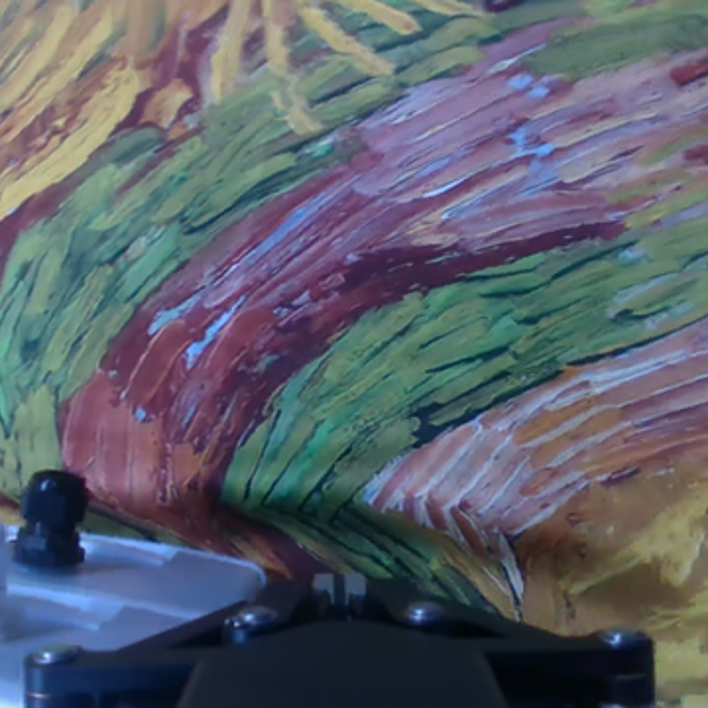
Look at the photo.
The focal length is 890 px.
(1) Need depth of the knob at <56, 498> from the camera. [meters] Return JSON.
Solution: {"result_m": 0.349}
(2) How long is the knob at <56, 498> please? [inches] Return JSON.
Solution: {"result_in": 1.4}
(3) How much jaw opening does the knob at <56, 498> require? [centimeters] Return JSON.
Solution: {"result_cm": 2.1}
